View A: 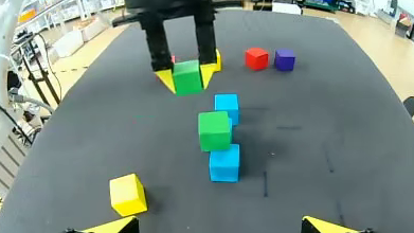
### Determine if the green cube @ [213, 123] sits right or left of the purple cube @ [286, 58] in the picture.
left

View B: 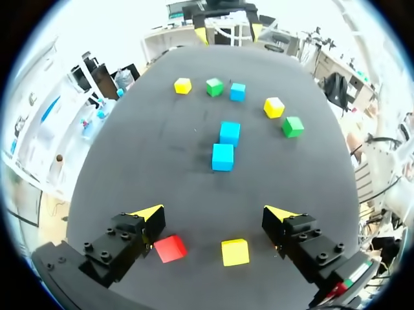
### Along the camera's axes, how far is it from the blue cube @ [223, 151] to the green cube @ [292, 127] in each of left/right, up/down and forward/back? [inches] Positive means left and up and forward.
(-5.2, 1.9, 0.8)

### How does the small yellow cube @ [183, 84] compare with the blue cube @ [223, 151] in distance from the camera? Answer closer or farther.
farther

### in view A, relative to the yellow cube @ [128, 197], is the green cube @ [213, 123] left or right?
right

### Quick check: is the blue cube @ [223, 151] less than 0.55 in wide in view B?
nope

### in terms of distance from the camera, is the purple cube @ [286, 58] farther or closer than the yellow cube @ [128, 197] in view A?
farther

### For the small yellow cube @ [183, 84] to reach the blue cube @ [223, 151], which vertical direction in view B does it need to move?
down

